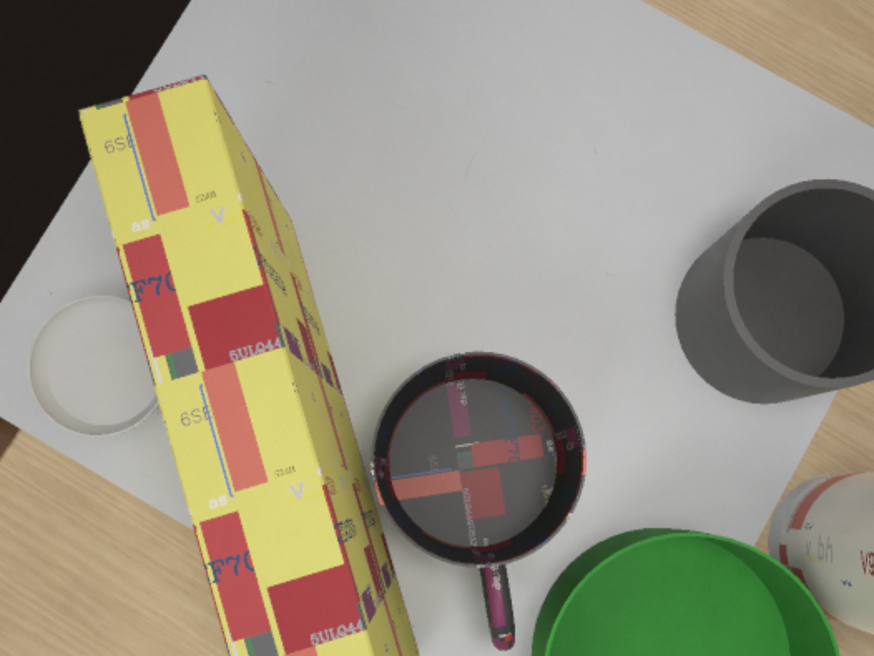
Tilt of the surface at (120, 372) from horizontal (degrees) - 0°
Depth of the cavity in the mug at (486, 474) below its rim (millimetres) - 73 mm
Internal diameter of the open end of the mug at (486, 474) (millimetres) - 83 mm
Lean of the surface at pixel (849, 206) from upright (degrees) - 0°
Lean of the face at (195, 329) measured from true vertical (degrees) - 90°
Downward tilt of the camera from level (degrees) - 81°
